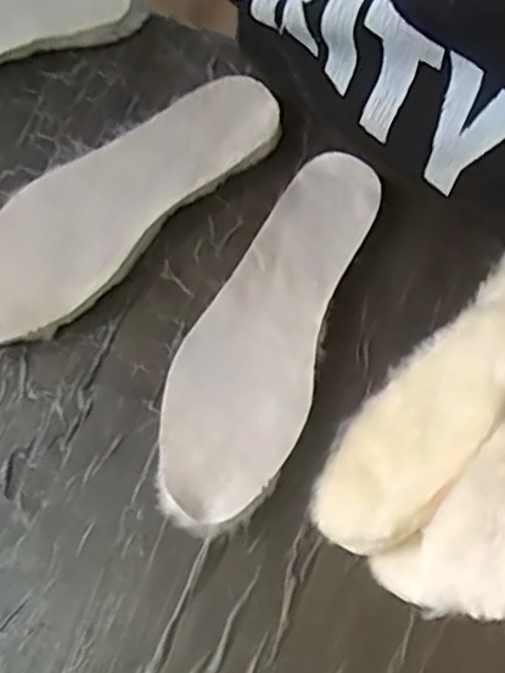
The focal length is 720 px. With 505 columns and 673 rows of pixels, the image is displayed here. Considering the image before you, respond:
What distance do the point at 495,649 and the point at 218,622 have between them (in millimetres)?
179

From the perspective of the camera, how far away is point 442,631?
1.466ft

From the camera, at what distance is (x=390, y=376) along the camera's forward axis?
1.598ft

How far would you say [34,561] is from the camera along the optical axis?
475mm

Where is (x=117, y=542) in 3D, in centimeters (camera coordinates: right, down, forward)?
(-9.1, 13.8, 48.1)

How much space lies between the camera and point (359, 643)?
1.471 ft

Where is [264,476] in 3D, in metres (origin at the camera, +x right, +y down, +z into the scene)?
(0.008, 0.092, 0.468)

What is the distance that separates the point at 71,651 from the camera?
1.498 feet

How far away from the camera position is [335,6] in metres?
0.270

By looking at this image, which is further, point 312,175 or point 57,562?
point 312,175

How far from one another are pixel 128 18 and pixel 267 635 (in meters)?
0.462

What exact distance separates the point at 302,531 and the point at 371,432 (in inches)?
3.15

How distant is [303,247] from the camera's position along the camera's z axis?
51.7cm

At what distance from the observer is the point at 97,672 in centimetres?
45.0

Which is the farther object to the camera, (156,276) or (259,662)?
(156,276)

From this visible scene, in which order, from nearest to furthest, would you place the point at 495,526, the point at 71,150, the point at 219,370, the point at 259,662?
the point at 495,526, the point at 259,662, the point at 219,370, the point at 71,150

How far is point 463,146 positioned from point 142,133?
332mm

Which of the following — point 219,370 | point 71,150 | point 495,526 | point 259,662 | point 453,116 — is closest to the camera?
point 453,116

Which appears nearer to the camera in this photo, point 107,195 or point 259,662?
point 259,662

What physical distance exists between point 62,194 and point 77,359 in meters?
0.122

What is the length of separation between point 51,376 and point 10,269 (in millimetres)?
81

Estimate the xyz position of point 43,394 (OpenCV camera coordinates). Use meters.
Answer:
(-0.145, 0.041, 0.507)

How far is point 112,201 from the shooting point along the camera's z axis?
0.531 m
